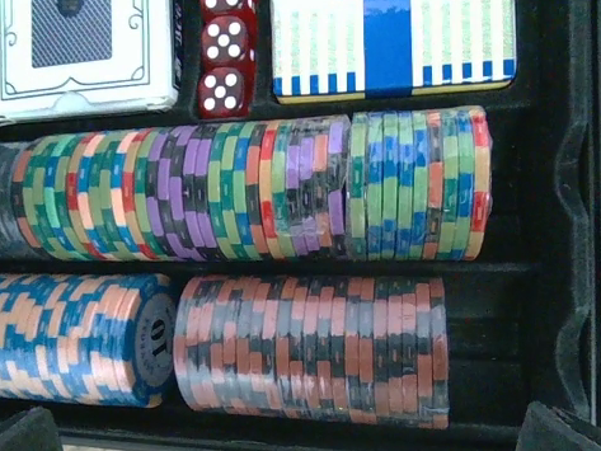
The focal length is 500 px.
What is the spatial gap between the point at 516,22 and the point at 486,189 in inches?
2.08

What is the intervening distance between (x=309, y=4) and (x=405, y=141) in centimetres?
5.4

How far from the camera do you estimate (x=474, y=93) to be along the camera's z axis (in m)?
0.138

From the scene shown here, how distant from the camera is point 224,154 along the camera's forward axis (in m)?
0.129

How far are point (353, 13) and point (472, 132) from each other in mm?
51

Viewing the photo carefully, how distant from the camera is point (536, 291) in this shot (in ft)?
0.438

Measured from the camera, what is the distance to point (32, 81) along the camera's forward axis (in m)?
0.160

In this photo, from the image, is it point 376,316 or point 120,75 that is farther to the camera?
point 120,75

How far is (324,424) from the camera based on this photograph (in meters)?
0.138

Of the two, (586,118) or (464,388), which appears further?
(464,388)

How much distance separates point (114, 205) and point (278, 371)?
62mm

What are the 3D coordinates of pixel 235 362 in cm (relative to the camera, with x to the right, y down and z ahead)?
(-1.6, 3.5, 12.3)

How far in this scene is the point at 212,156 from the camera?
5.08 inches

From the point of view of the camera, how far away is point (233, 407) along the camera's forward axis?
129 mm

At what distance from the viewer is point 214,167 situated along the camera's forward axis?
12.8 centimetres

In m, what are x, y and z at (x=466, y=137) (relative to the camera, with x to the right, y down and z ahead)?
(0.039, -0.020, 0.118)

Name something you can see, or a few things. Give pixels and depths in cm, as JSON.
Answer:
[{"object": "blue card box", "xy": [390, 18], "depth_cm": 14.0}, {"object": "card deck", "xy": [85, 24], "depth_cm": 15.8}]
